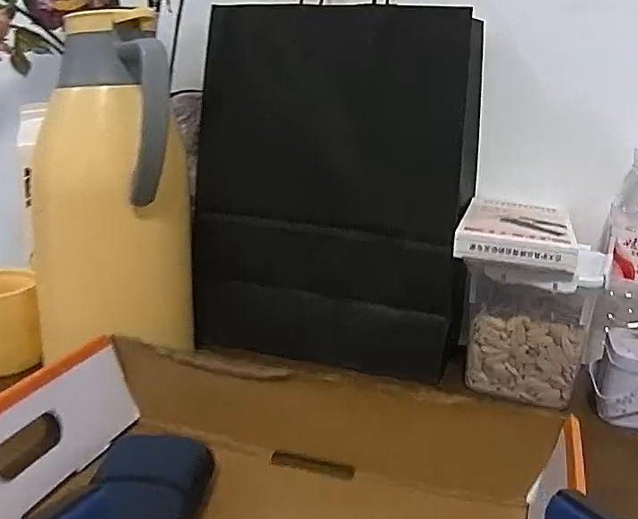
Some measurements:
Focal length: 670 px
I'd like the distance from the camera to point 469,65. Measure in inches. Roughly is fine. 20 in
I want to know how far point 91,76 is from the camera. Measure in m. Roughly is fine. 0.50 m
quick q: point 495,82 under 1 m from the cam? yep
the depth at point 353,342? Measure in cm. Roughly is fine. 60 cm
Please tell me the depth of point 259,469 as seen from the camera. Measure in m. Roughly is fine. 0.43 m
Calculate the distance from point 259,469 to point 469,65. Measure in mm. 347 mm
